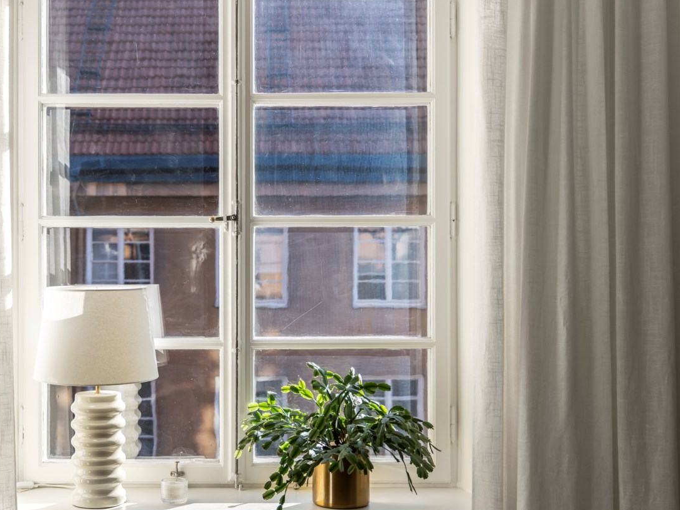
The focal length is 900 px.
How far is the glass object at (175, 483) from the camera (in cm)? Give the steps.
Opposite edges: (175, 461), (175, 505)
Physical span ≈ 13.6 cm
Span in pixels = 505 - 461 = 44 px
Distance = focal length * physical span / span in pixels = 900 * 13.6 / 44 = 278.2 cm
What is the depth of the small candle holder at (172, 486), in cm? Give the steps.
Opposite edges: (175, 461), (175, 505)
Physical span ≈ 13.6 cm
Span in pixels = 505 - 461 = 44 px
Distance = focal length * physical span / span in pixels = 900 * 13.6 / 44 = 278.2 cm
